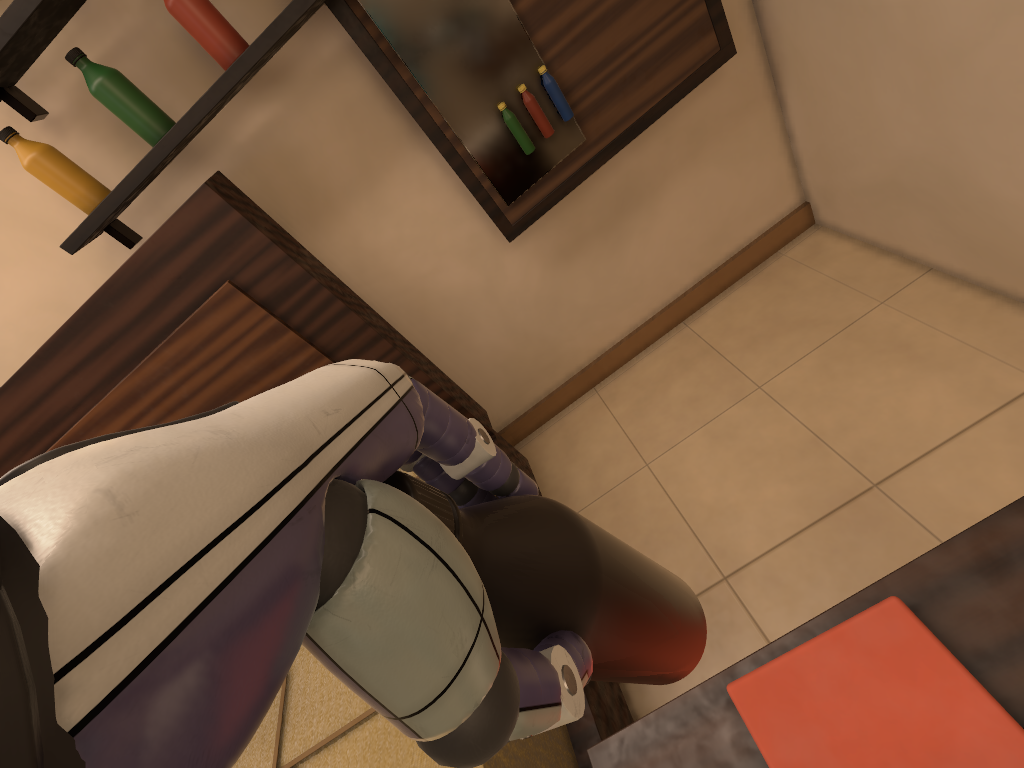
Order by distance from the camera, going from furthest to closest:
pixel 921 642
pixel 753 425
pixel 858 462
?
pixel 753 425 → pixel 858 462 → pixel 921 642

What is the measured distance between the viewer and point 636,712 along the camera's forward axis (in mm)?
1114

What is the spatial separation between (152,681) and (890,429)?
1.46 metres

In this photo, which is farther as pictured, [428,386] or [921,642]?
[428,386]

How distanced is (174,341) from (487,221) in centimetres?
86.1

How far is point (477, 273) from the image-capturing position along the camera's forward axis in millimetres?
1476

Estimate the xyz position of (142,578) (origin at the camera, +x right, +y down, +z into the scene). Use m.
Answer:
(-0.038, 0.020, 0.050)

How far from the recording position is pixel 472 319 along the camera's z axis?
5.119 ft

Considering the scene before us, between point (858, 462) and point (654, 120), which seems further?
point (654, 120)

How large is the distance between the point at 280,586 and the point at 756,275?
1893 millimetres

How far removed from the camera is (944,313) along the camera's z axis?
123.6 centimetres

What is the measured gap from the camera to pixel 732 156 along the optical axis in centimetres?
147.3

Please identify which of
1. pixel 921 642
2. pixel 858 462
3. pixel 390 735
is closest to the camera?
pixel 921 642

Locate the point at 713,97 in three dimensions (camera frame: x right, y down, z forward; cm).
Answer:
(57.1, -81.2, 136.0)

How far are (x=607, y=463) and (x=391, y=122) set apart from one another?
3.829 ft

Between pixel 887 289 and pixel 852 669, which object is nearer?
pixel 852 669

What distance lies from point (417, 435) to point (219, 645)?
0.217 ft

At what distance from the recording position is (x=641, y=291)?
166.5 cm

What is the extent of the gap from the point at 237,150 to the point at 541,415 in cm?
124.0

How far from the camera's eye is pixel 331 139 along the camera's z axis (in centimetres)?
118.4

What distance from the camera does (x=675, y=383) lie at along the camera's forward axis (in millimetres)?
1612

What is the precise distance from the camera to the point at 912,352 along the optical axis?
4.022ft

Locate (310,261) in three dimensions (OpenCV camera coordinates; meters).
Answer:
(-0.509, -0.309, 1.212)
